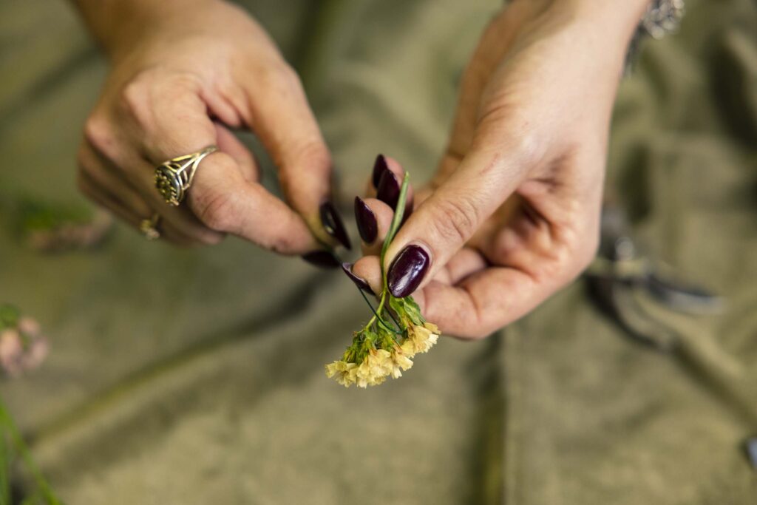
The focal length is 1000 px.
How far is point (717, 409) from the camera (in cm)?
40.2
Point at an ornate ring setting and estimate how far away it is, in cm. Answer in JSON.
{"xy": [179, 175], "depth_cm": 32.9}
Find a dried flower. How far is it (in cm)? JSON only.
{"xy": [386, 333], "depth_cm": 29.7}
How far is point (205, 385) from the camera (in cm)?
41.8
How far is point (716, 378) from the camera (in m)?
0.410
